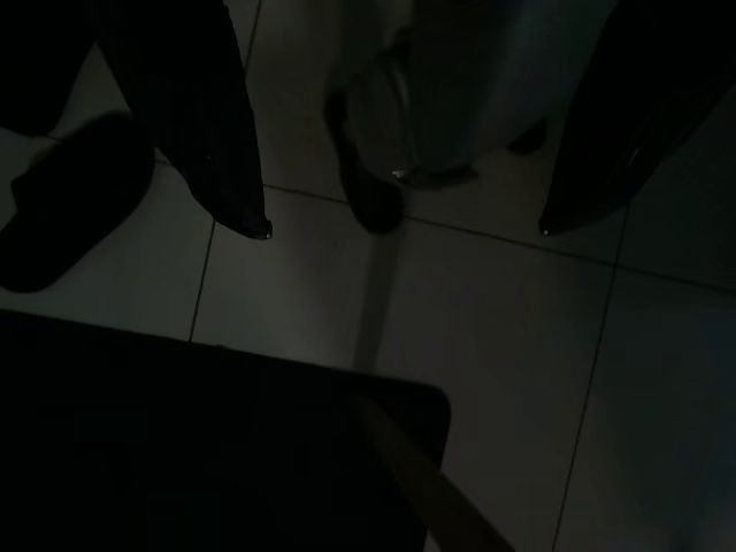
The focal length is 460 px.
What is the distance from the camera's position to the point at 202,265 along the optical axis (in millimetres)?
609

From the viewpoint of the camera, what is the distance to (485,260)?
2.095 ft

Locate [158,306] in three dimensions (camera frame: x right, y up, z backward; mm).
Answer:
(-282, -33, -608)

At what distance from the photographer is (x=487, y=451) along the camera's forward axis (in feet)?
2.189

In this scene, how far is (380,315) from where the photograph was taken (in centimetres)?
63.2

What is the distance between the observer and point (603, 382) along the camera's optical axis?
67.6 cm

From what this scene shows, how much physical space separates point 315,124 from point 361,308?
10.03 inches

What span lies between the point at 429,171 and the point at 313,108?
35.3 cm

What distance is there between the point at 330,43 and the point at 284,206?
222 mm

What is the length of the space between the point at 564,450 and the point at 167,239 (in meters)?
0.648

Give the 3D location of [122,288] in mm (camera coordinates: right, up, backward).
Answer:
(-327, -8, -602)

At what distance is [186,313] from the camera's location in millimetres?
612

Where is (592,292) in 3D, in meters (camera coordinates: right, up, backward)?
(0.327, -0.015, -0.659)

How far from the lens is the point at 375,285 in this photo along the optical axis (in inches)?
24.73

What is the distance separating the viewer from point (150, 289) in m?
0.605

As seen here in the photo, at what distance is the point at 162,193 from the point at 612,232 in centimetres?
62.9

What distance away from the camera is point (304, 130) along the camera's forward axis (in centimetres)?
60.4

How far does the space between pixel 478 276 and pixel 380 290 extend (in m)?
0.141

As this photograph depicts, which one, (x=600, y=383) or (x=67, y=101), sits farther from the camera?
(x=600, y=383)
